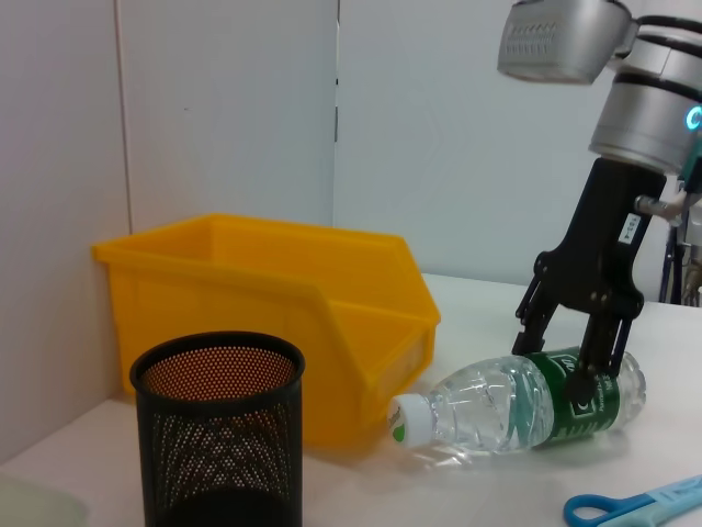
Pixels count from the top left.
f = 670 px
Operator: Is the bottle at (483, 401) nearer the camera than the pen holder at (217, 439) is? Answer in JSON.
Robot: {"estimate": false}
Operator: How much further from the lens than the spot at pixel (99, 57) is the spot at pixel (466, 69)? Report lengths in centimetres. Roughly is fine. Answer in JSON.
Robot: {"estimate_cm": 32}
Operator: For this image, determine the depth of the spot at pixel (525, 197). Report lengths in centimetres. Roughly is fine. Answer in JSON.
Robot: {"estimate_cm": 79}
Operator: Could you estimate how far the spot at pixel (354, 37) is from the camera? Report lengths in centimetres. Roughly is fine. Answer in JSON.
Robot: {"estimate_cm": 80}
